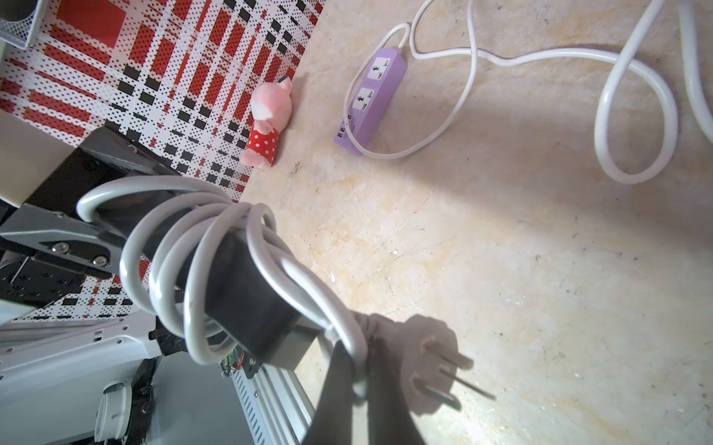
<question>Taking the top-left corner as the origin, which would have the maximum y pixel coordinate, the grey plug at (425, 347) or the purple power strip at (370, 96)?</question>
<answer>the grey plug</answer>
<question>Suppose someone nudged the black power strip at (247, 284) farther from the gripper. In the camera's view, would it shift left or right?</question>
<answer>left</answer>
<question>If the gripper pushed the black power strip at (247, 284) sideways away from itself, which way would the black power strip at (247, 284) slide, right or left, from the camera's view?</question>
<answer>left</answer>
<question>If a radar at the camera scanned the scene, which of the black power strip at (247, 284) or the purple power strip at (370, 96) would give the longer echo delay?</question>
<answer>the purple power strip</answer>
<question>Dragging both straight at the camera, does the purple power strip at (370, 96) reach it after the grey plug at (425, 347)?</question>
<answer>yes</answer>
